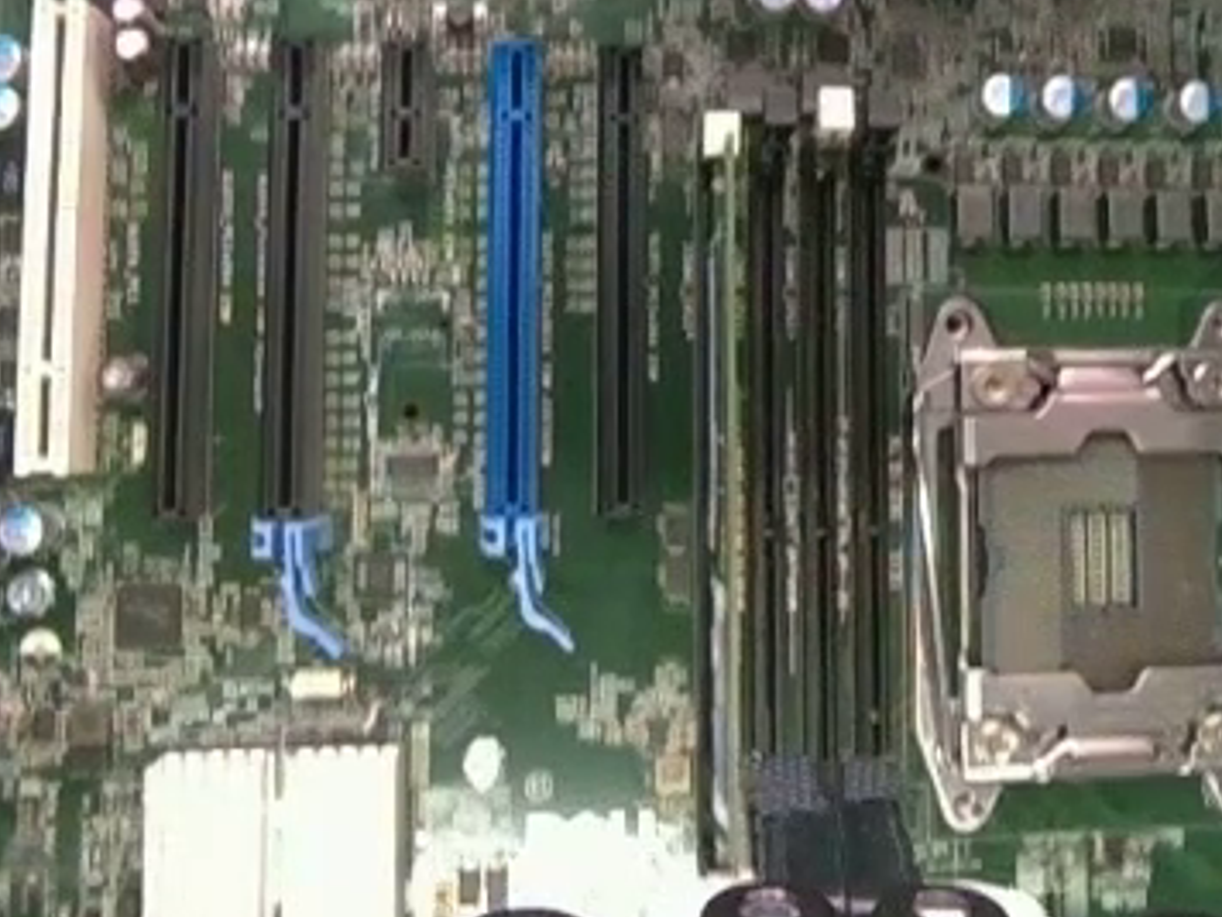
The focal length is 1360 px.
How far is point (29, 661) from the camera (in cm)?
24.6
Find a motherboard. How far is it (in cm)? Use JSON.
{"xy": [561, 365], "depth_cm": 26.2}
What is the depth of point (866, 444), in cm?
26.6
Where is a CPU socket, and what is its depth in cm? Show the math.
Location: (1110, 623)
Edge pixels: (1112, 348), (1112, 777)
Apparent size = 777 − 348 = 429 px
True size ≈ 8.4 cm
Distance from the camera = focal length × true size ÷ apparent size = 1360 × 8.4 ÷ 429 = 26.6 cm
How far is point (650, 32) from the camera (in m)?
0.270
